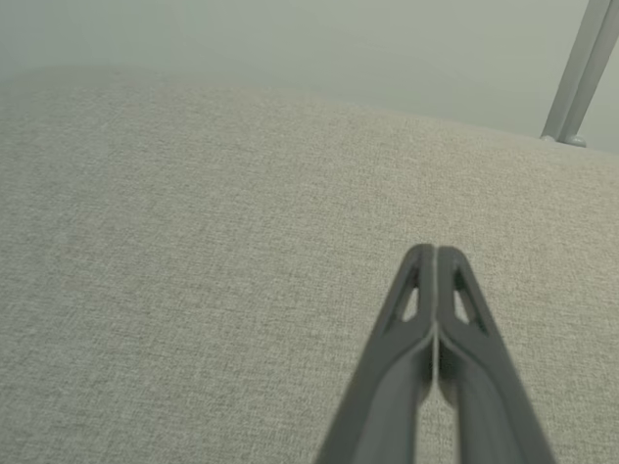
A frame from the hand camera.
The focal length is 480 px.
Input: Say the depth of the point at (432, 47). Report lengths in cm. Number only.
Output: 67.1
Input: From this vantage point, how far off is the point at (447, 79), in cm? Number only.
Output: 69.3
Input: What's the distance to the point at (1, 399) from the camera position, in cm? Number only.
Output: 20.4
